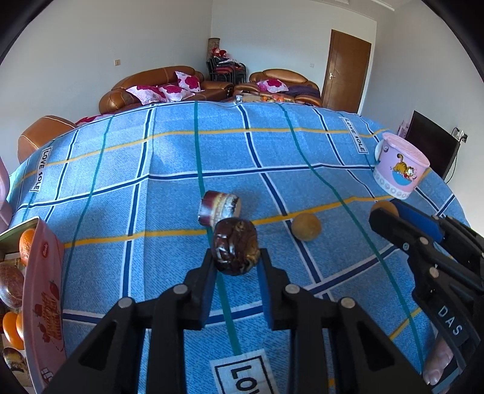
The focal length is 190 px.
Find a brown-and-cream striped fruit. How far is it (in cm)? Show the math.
Pixel: (219, 207)
Opposite edges: (199, 207), (239, 214)
Span in pixels = √((239 − 199)² + (214 − 207)²) = 41 px
True span ≈ 3.3 cm
Distance = focal length × true span ÷ span in pixels = 190 × 3.3 ÷ 41 = 15.3 cm
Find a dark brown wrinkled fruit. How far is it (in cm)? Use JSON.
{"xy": [235, 251], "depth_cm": 10.2}
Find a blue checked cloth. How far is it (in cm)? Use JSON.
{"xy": [169, 157], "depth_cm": 22.3}
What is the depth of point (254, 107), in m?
0.29
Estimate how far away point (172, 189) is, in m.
0.20
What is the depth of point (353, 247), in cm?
15.4
